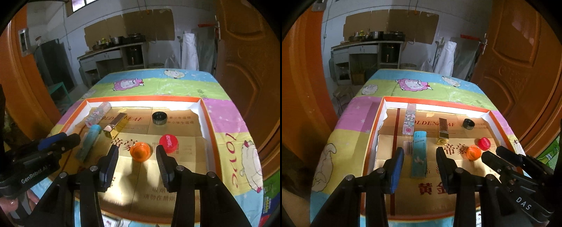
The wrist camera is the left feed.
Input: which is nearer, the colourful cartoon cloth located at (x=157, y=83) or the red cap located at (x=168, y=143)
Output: That would be the red cap.
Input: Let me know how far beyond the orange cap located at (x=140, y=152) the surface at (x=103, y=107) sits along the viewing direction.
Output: 0.096 meters more distance.
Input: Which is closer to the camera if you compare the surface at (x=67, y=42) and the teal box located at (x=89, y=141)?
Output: It looks like the teal box located at (x=89, y=141) is nearer.
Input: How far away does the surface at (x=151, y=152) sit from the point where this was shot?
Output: Roughly 0.165 meters from the viewpoint.
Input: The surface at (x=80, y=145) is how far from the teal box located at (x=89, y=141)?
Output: Around 0.027 meters.
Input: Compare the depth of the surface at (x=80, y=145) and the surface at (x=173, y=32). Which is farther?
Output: The surface at (x=173, y=32).
